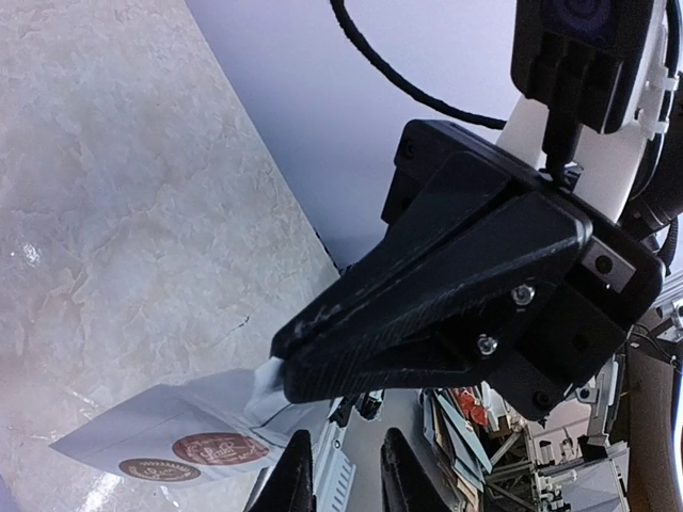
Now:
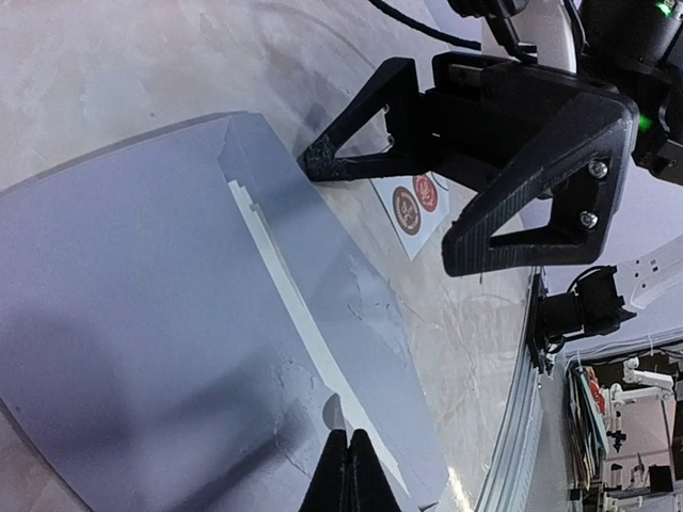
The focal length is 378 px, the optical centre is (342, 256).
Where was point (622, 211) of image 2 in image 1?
hidden
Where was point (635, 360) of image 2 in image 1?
hidden
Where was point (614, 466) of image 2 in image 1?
[542, 443]
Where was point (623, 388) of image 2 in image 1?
hidden
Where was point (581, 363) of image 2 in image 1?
hidden
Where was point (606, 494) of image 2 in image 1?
[538, 473]
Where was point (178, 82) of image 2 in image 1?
out of view
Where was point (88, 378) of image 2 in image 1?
out of view
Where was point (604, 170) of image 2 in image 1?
on the gripper
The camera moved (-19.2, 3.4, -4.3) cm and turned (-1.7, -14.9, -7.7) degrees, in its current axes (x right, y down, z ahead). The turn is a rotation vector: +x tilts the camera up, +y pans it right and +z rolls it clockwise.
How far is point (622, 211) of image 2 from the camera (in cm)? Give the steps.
Same point in image 1: hidden, so can't triangulate
Depth ≈ 57.4 cm
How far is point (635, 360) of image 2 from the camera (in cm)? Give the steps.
Same point in image 1: hidden, so can't triangulate
Depth ≈ 99.3 cm
